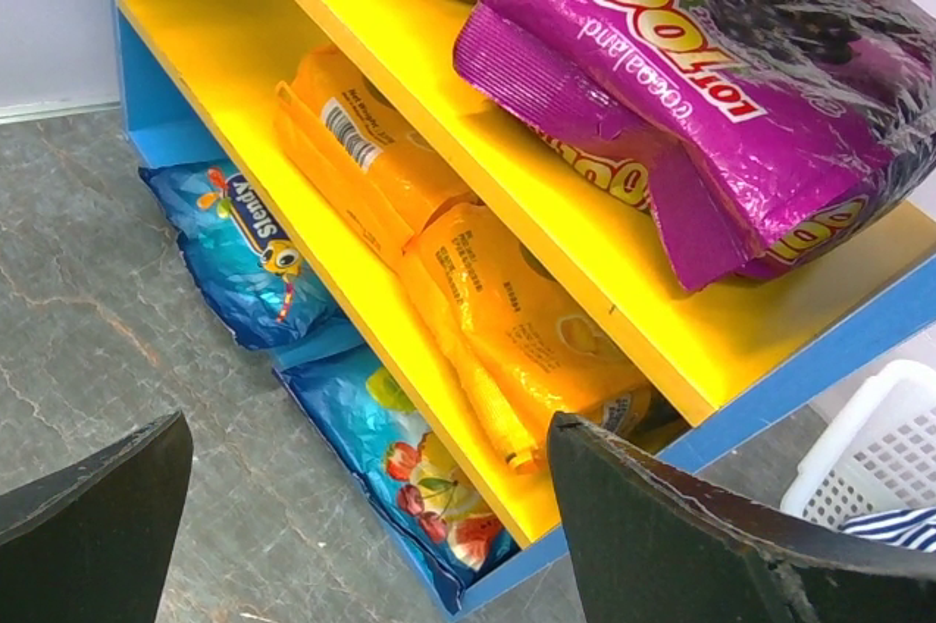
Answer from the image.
Question: Forward distance along the approach axis, fingertips to the blue bag at column 262, row 290? In inches, please.
Answer: about 9.9 inches

Question: Forward distance along the approach axis, fingertips to the purple grape bag at column 791, row 106? In inches, please.
Answer: about 3.5 inches

Question: Is the blue bag at column 262, row 290 left or right of the robot hand?
Answer: left

